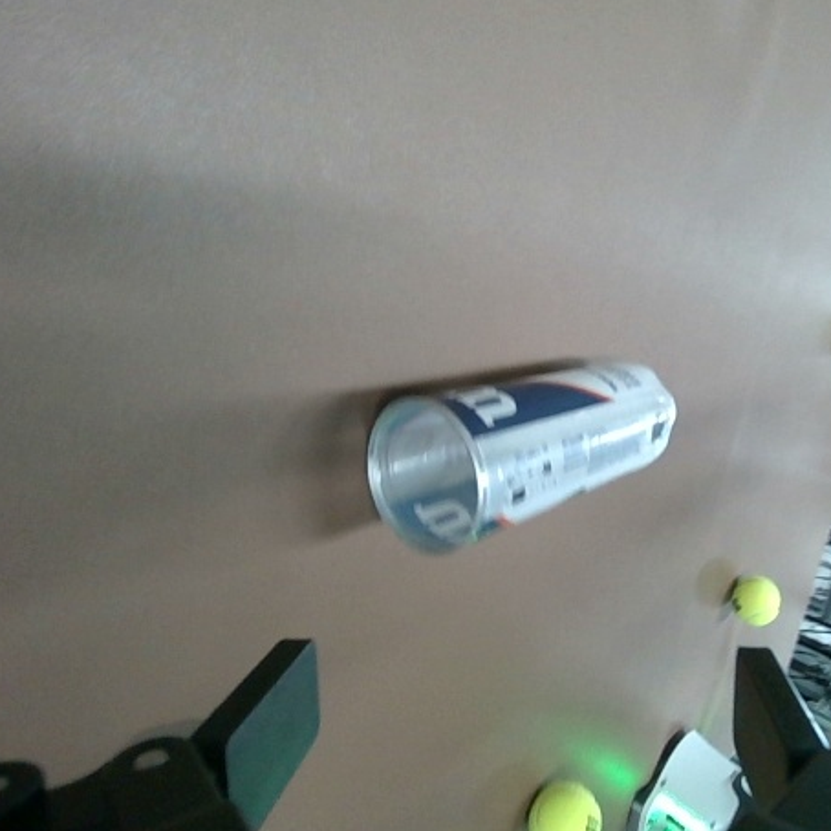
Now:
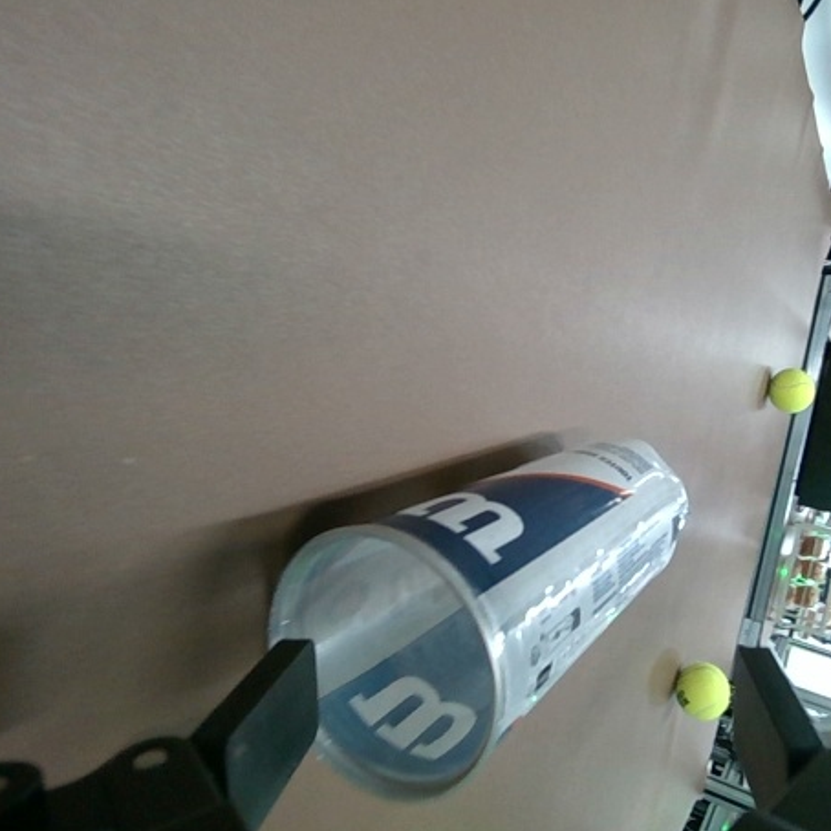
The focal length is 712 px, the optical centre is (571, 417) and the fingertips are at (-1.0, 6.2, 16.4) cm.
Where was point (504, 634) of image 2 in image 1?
[488, 466]
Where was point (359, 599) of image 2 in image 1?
[424, 447]
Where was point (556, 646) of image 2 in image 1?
[530, 483]
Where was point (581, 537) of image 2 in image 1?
[559, 421]
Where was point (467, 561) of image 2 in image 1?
[473, 424]
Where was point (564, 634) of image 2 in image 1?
[537, 476]
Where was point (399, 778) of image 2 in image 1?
[424, 543]
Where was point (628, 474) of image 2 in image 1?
[616, 388]
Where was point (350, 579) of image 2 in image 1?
[413, 432]
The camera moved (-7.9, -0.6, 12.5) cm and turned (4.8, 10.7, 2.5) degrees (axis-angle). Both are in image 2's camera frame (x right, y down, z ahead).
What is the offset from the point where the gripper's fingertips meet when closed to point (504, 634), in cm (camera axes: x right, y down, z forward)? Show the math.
Match in image 1: (488, 466)
Lens distortion: small
With the camera's turn undone = (488, 466) rotated by (-4.8, -10.7, -2.5) degrees = (351, 537)
Shift in x = 351 − 504 = -153 px
Pixels from centre = 351 − 571 = -220 px
Depth = (focal length × move right − pixels from centre × move ahead) ÷ shift = (712 × (-7.9) − (-220) × 12.5) ÷ (-153) = (-5624.8 − (-2750)) ÷ (-153) = -2874.8 ÷ (-153) = 18.8 cm
Right of the camera = (x − centre x) × depth ÷ focal length = (504 − 571) × 18.8 ÷ 712 = -1.8 cm
Down from the camera = (y − centre y) × depth ÷ focal length = (634 − 417) × 18.8 ÷ 712 = 5.7 cm
Offset = (right, down, depth) − fingertips = (-1.8, 5.7, 18.8) − (-1.0, 6.2, 16.4) = (-0.8, -0.5, 2.4) cm
Would the fingertips close on that exact spot? no
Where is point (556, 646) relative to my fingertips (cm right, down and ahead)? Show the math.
Match in image 1: (530, 483)
Lens distortion: small
With the camera's turn undone = (530, 483) rotated by (-4.8, -10.7, -2.5) degrees = (397, 552)
Shift in x = 397 − 556 = -159 px
Pixels from centre = 397 − 571 = -174 px
Depth = (focal length × move right − pixels from centre × move ahead) ÷ shift = (712 × (-7.9) − (-174) × 12.5) ÷ (-159) = (-5624.8 − (-2175)) ÷ (-159) = -3449.8 ÷ (-159) = 21.7 cm
Right of the camera = (x − centre x) × depth ÷ focal length = (556 − 571) × 21.7 ÷ 712 = -0.5 cm
Down from the camera = (y − centre y) × depth ÷ focal length = (646 − 417) × 21.7 ÷ 712 = 7.0 cm
Offset = (right, down, depth) − fingertips = (-0.5, 7.0, 21.7) − (-1.0, 6.2, 16.4) = (0.5, 0.8, 5.3) cm
Would the fingertips close on that exact spot? no
